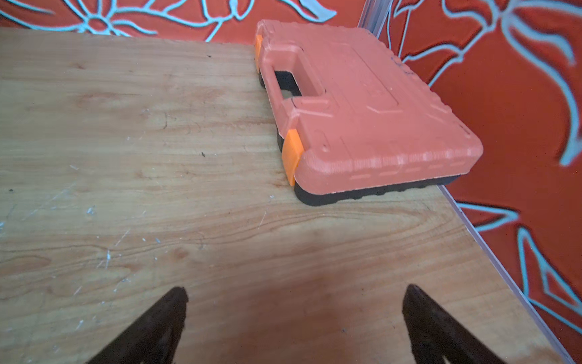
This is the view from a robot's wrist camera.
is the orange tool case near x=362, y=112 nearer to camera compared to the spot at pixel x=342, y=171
No.
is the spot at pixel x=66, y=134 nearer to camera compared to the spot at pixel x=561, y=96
No.
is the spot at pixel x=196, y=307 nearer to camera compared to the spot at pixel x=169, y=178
Yes.
